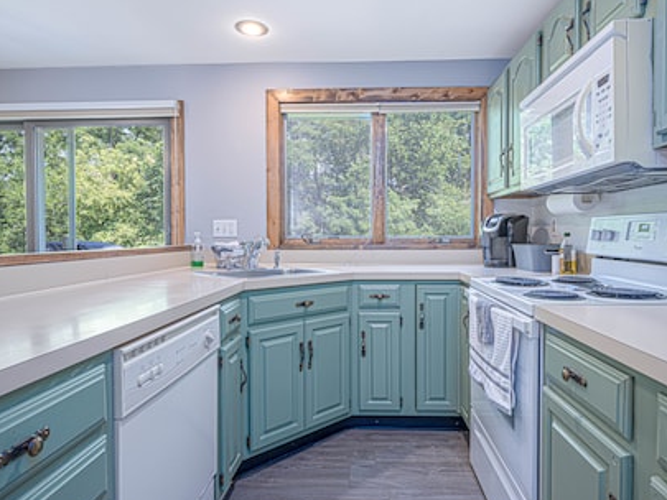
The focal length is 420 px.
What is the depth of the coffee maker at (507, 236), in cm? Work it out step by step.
Opposite edges: (505, 213), (505, 267)
Actual span ≈ 32.3 cm
Span in the image = 267 − 213 = 54 px
Distance from the camera = focal length × actual span ÷ span in the image = 420 × 32.3 ÷ 54 = 251.2 cm
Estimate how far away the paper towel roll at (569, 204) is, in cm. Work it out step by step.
Opposite edges: (545, 203), (599, 201)
Actual span ≈ 26.5 cm
Span in the image = √((599 − 545)² + (203 − 201)²) = 54 px
Distance from the camera = focal length × actual span ÷ span in the image = 420 × 26.5 ÷ 54 = 206.1 cm
